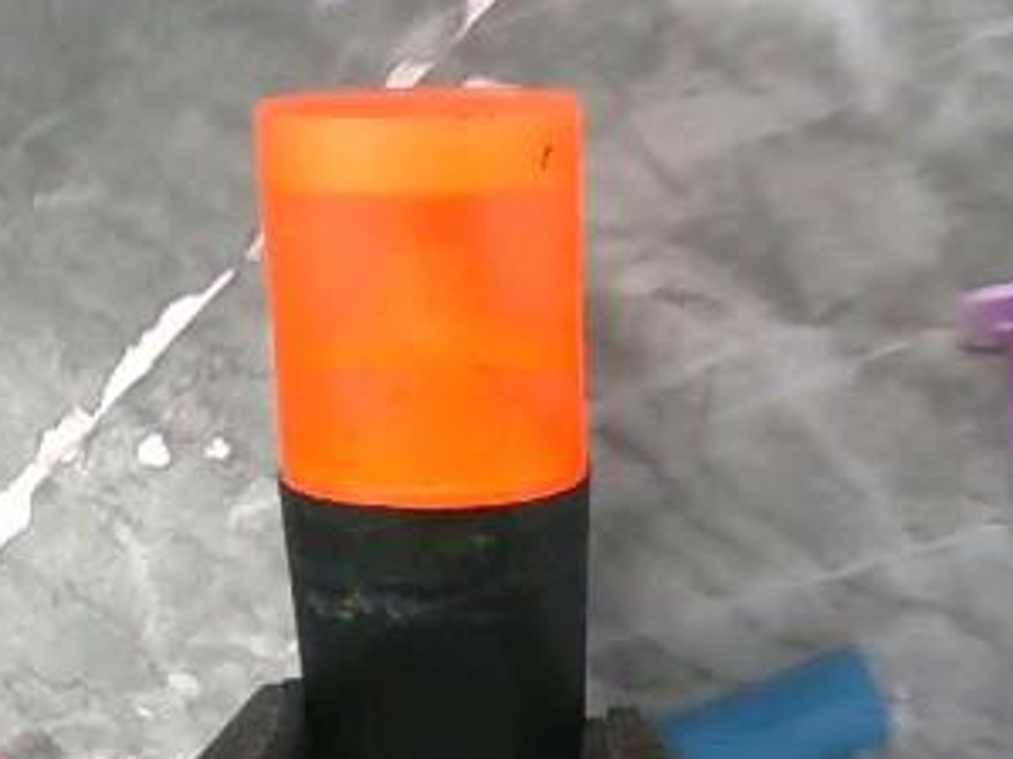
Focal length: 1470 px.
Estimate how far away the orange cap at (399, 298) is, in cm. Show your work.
Actual span ≈ 2.5 cm
Opposite edges: (272, 301), (580, 295)
Span in pixels = √((580 − 272)² + (301 − 295)²) = 308 px
Distance = focal length × actual span ÷ span in pixels = 1470 × 2.5 ÷ 308 = 11.9 cm
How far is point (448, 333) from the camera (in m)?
0.12
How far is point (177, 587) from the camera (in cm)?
19.2
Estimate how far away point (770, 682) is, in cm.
17.7
